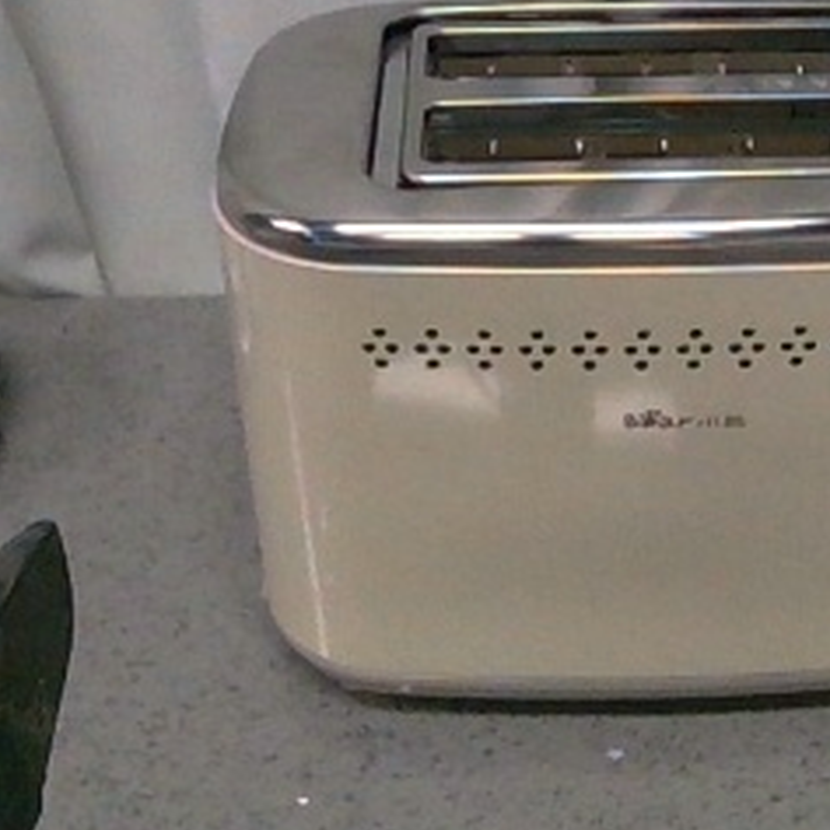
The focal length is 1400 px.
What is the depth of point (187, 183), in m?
0.637
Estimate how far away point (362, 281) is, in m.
0.347
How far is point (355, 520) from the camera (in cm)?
39.2
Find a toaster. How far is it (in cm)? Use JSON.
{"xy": [667, 327], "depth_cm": 35.0}
